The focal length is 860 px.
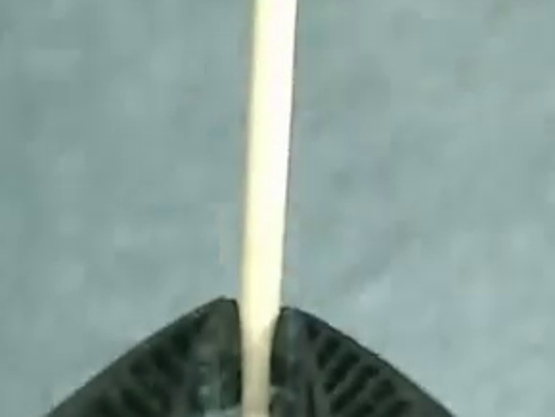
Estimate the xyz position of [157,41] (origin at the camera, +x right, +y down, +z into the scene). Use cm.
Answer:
(-3.8, -5.3, 27.6)

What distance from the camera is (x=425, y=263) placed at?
28.5 centimetres

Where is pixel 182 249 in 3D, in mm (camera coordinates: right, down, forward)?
(-30, 13, 281)

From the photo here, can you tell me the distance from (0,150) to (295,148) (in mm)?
92

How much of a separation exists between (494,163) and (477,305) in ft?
0.156

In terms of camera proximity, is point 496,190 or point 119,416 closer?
point 119,416

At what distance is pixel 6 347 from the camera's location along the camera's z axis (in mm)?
281

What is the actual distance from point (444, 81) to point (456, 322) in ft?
0.264

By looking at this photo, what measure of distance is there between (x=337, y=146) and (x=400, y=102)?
0.025m

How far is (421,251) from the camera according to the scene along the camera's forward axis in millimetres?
284

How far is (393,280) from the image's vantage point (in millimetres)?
285

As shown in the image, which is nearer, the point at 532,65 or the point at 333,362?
the point at 333,362

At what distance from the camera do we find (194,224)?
28.0cm

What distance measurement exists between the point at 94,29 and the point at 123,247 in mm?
70

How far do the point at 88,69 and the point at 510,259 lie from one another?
0.151m

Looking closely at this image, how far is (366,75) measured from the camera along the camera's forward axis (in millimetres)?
279

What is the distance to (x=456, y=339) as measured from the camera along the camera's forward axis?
28.8 cm

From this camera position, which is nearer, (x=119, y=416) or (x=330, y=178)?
(x=119, y=416)

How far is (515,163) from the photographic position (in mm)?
284

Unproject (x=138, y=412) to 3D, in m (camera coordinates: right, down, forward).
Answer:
(-0.017, 0.025, 0.106)

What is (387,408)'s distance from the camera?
10.6 centimetres
